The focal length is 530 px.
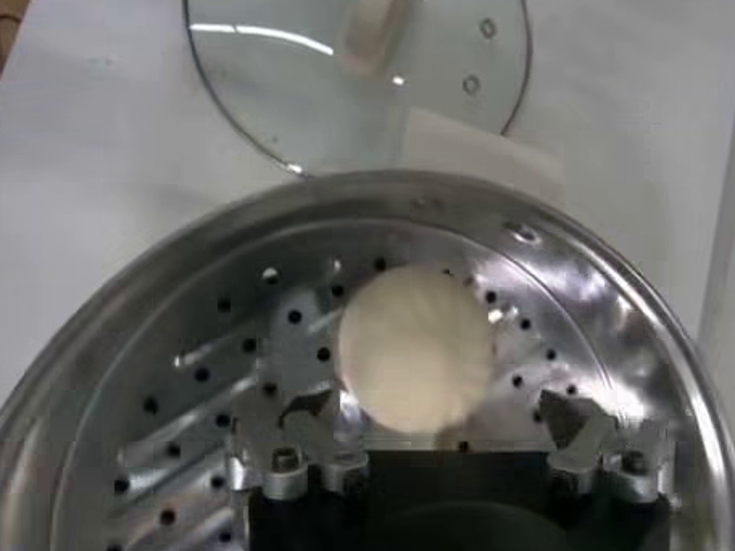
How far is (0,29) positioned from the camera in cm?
112.4

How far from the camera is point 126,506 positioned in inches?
9.54

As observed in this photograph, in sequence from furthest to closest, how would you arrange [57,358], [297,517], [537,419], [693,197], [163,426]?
1. [693,197]
2. [537,419]
3. [163,426]
4. [57,358]
5. [297,517]

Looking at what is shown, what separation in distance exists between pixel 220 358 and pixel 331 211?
8.7 centimetres

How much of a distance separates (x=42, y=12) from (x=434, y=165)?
34.2cm

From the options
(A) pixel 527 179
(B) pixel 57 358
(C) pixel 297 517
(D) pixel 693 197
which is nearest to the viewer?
(C) pixel 297 517

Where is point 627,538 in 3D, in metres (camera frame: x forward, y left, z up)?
(0.125, -0.065, -0.066)

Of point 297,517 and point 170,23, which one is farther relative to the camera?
point 170,23

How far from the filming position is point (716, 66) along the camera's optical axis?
1.579ft

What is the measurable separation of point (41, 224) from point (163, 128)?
106 mm

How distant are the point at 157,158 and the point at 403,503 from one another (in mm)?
338

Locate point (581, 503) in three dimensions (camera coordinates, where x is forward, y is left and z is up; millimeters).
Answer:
(139, -59, -62)

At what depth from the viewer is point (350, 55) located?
0.391 metres

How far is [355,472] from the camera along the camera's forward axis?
0.147 meters

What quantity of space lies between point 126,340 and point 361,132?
0.251 metres

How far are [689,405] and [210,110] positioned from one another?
1.203ft

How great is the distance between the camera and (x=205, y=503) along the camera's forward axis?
0.248 meters

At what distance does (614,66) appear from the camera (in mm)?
462

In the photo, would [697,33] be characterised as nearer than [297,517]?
No

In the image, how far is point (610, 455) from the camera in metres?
0.150

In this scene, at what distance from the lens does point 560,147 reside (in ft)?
1.465

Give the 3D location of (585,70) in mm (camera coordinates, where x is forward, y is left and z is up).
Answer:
(456, -196, 185)

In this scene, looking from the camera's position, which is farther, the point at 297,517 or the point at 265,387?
the point at 265,387
